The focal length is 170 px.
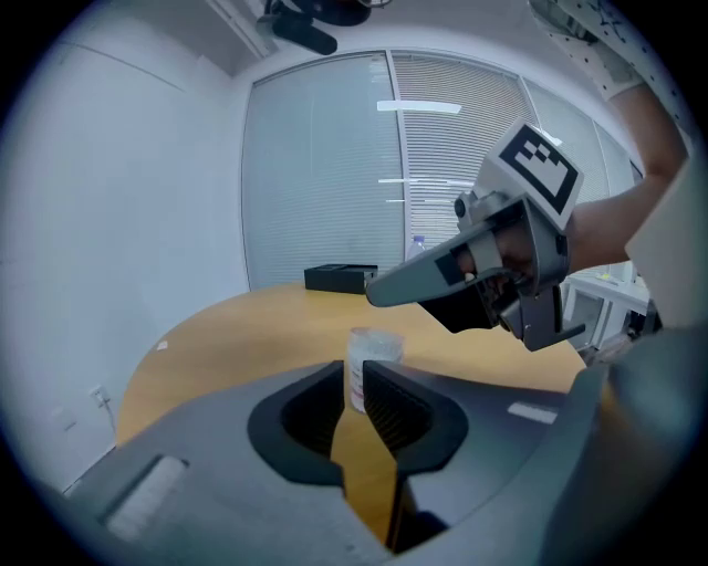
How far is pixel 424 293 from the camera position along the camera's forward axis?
10.6cm

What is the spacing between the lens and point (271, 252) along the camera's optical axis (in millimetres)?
1057

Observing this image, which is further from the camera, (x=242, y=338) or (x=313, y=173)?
(x=313, y=173)

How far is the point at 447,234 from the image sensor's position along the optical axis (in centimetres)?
88.4

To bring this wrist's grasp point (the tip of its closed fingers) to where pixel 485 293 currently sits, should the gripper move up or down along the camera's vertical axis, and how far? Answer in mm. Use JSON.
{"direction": "up", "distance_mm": 41}

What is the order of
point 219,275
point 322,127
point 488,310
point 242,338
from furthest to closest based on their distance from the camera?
point 219,275
point 322,127
point 242,338
point 488,310

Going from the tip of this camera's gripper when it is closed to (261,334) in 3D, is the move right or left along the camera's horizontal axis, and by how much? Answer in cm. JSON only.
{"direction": "left", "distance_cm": 20.8}

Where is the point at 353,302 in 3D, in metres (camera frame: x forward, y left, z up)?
(0.519, -0.002, -0.071)

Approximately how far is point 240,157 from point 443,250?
150.1 cm

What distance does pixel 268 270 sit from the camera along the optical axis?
3.572ft

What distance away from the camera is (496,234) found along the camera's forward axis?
3.18 inches

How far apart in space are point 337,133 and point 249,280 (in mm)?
1178

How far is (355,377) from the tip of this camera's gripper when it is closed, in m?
0.067

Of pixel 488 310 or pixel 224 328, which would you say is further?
pixel 224 328

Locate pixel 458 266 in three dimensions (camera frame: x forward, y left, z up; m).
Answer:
(0.093, -0.066, 0.008)

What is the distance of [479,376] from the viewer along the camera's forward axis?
0.603 feet

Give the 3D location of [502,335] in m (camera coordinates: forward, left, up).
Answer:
(0.265, -0.309, -0.115)

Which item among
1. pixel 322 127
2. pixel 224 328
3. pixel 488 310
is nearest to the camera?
pixel 488 310

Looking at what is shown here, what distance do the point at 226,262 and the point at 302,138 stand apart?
1.006 metres

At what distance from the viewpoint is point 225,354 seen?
250mm

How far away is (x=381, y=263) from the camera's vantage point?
38.33 inches

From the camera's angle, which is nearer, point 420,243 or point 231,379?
point 231,379

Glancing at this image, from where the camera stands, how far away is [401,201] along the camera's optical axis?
881 mm

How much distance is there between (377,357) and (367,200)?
0.932 m

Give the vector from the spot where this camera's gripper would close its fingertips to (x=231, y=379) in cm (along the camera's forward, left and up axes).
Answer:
(8.3, 18.8, -9.6)

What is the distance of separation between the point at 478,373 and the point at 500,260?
205 mm

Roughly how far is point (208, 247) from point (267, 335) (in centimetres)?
109.7
